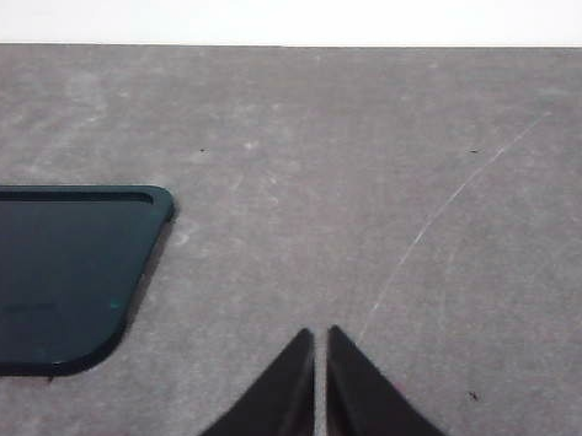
For the point at (x=334, y=52) versus the point at (x=244, y=327), the deeper object is the point at (x=334, y=52).
In the depth comparison of the point at (x=330, y=130) and the point at (x=291, y=49), the closer one is the point at (x=330, y=130).
The direct distance between the point at (x=219, y=199) and the point at (x=436, y=109) works out to 246 millimetres.
Between the point at (x=436, y=109) and the point at (x=182, y=269), the more distant from the lens is the point at (x=436, y=109).
The point at (x=219, y=199) lies at roughly 395 millimetres from the camera.
The straight-line distance between the point at (x=244, y=327) and the point at (x=291, y=49) is 476 millimetres.
The distance of the point at (x=330, y=130) from the point at (x=182, y=269) is about 214 millimetres.
